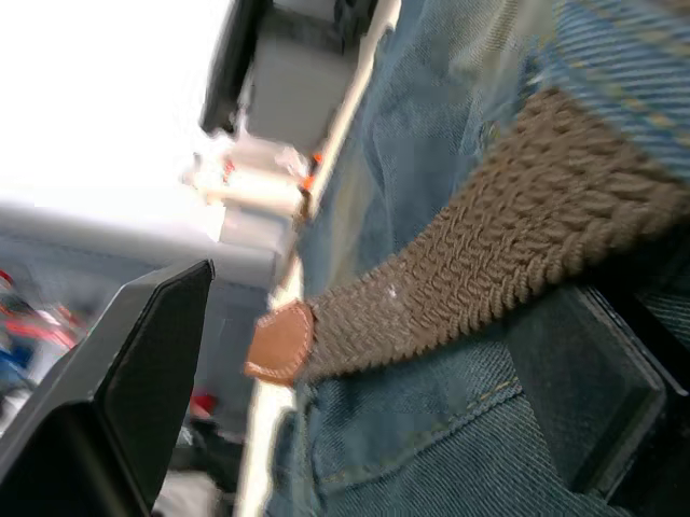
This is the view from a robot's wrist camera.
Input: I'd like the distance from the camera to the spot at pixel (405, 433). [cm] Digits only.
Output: 11.2
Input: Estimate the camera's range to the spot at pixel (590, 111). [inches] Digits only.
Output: 2.6
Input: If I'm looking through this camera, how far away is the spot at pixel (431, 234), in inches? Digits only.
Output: 4.1
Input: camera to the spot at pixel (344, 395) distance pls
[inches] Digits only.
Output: 5.4
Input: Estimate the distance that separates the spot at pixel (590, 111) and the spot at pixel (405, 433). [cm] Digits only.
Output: 8.8
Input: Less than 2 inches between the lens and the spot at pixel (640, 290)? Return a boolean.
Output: false
